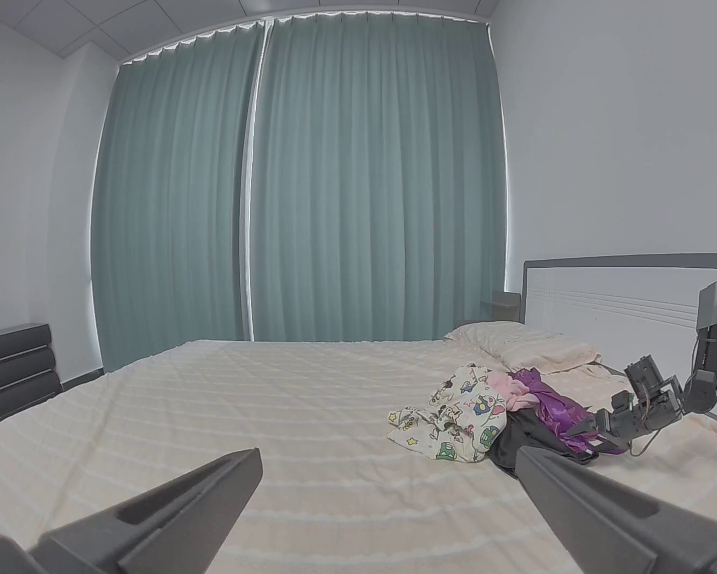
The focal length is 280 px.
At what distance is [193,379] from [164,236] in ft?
4.865

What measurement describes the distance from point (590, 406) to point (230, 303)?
2.044 metres

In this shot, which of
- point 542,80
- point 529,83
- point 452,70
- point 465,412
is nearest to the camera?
point 465,412

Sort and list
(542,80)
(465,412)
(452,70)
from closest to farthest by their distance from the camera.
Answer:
(465,412)
(542,80)
(452,70)

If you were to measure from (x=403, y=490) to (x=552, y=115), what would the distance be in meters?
1.766

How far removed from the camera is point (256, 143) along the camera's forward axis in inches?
72.55

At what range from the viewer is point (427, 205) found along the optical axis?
1812 millimetres

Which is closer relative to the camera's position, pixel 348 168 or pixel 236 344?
pixel 236 344

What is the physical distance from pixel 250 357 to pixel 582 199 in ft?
5.478

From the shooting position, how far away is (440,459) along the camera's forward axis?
0.470 meters

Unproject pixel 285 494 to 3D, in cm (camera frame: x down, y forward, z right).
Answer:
(34.7, 39.3, -13.3)

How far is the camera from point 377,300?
1856 millimetres

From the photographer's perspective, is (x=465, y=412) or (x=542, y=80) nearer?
(x=465, y=412)

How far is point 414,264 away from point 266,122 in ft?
4.815

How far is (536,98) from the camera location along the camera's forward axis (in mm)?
1277

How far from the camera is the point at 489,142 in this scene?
1763 millimetres

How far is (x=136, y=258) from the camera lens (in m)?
1.920

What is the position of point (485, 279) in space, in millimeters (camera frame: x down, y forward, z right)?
(-66, 1858, 894)

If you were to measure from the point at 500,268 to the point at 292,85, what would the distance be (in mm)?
2002

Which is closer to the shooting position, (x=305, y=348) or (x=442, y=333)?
(x=305, y=348)

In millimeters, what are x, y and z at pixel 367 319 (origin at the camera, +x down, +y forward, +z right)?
(215, 1865, 62)

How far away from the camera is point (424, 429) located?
1.795 feet

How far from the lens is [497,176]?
1.770 meters
